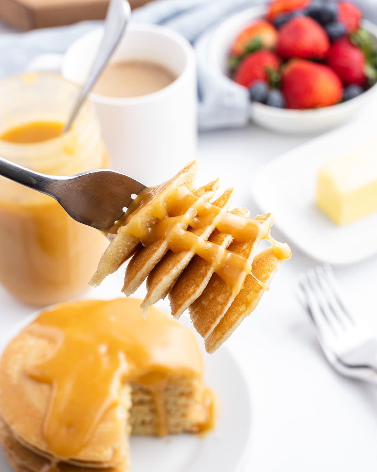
- farther from viewpoint the surface at (323, 30) vs the surface at (124, 204): The surface at (323, 30)
- Euclidean distance the surface at (214, 92) to the strawberry at pixel (310, 85): 5.6 cm
- the strawberry at pixel (310, 85) camera depth: 51.3 cm
- the surface at (124, 204)–the surface at (305, 52) distance: 24.2 cm
- camera range to the surface at (305, 52): 53.3 cm
